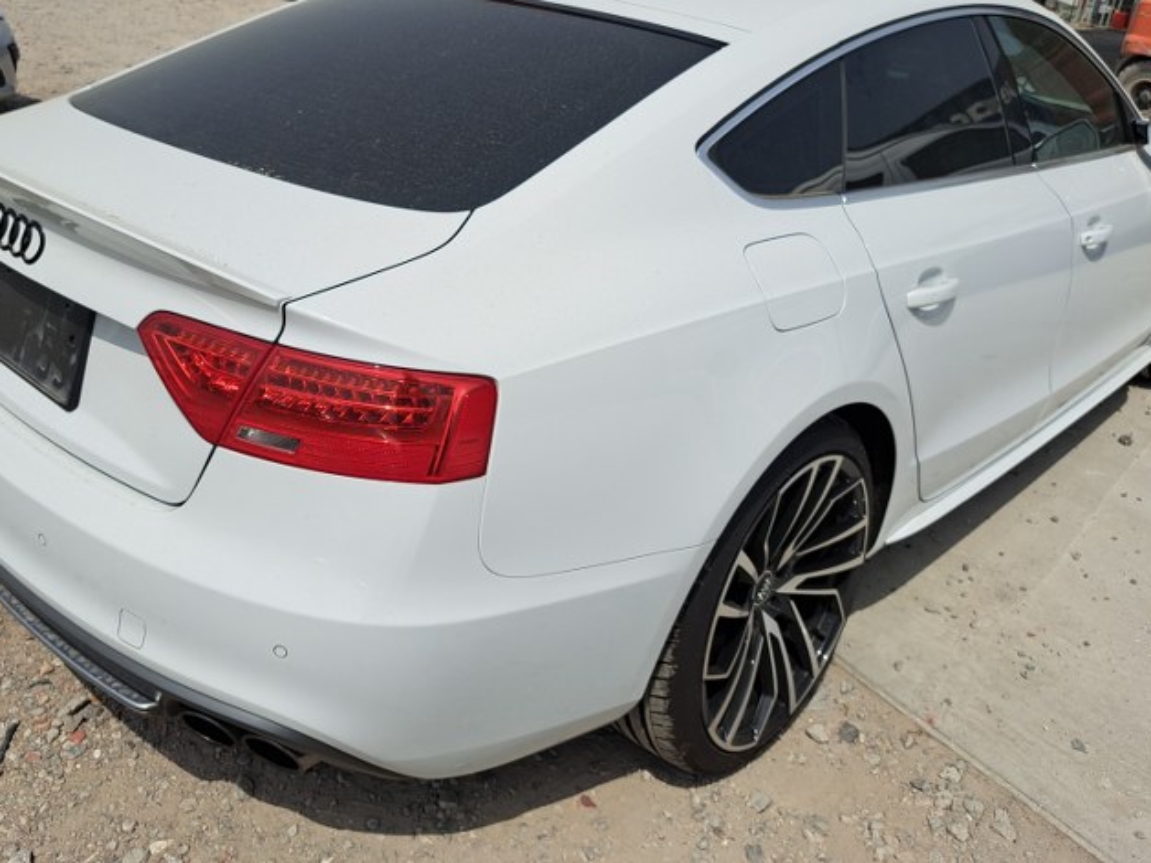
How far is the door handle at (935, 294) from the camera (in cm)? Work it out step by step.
Edge pixels: (906, 307), (959, 281)
True size: about 10.0 cm
Size in the image = sqrt((959 - 906)^2 + (307 - 281)^2) = 59 px
Focal length: about 1010 px
Distance = focal length * true size / size in the image = 1010 * 10.0 / 59 = 171.2 cm
